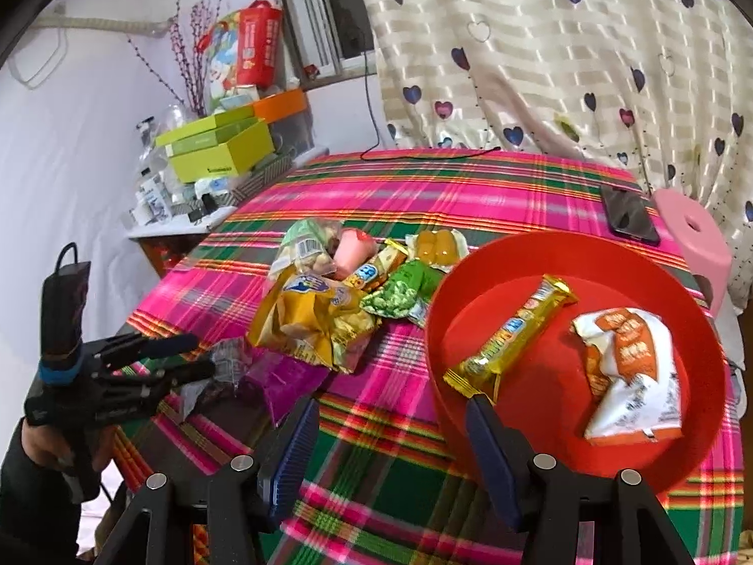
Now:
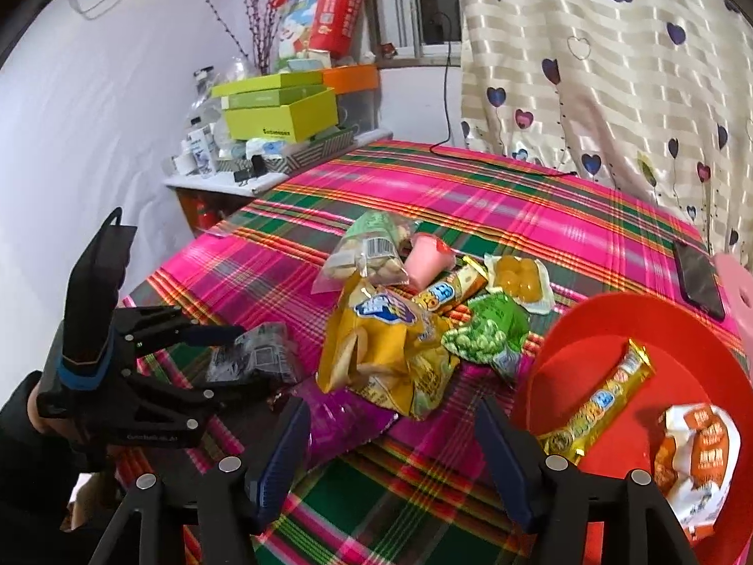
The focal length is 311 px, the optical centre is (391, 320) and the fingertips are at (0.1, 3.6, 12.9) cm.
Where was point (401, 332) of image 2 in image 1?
[310, 297]
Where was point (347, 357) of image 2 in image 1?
[269, 322]
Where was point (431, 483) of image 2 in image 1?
[373, 426]
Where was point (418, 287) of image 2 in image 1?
[347, 272]
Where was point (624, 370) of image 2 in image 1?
[535, 298]
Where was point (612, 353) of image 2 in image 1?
[525, 288]
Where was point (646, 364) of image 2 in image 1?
[562, 290]
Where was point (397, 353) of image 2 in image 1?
[307, 312]
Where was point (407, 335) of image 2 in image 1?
[317, 299]
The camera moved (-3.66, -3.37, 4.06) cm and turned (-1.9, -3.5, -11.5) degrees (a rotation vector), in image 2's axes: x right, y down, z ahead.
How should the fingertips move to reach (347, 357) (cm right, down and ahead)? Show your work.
Same point in image 1: (269, 322)
Lens distortion: small
Corrected for the turn = (269, 322) rotated by (1.9, 3.5, 11.5) degrees = (293, 290)
Disparity in y = 290 - 357 = -67 px
Pixels from centre = 290 - 320 = -30 px
Depth = (focal length * move down - pixels from centre * move ahead) / disparity = (311 * (-3.37) - (-30) * 4.06) / (-67) = (-1048.07 - (-121.8)) / (-67) = -926.27 / (-67) = 13.8 cm
Right of the camera = (x - centre x) * depth / focal length = (347 - 391) * 13.8 / 311 = -2.0 cm
Down from the camera = (y - centre y) * depth / focal length = (357 - 320) * 13.8 / 311 = 1.6 cm
Offset = (right, down, depth) - fingertips = (-2.0, 1.6, 13.8) - (0.1, 3.6, 12.9) = (-2.1, -2.0, 0.9) cm
Between the fingers? maybe
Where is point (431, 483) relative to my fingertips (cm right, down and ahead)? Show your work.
Same point in image 1: (373, 426)
Lens distortion: too large to triangulate
Depth: about 16.4 cm
Right of the camera: about 2.4 cm
Down from the camera: about 9.6 cm
Offset = (right, down, depth) - fingertips = (2.4, 9.6, 16.4) - (0.1, 3.6, 12.9) = (2.3, 6.0, 3.5) cm
Between the fingers? no
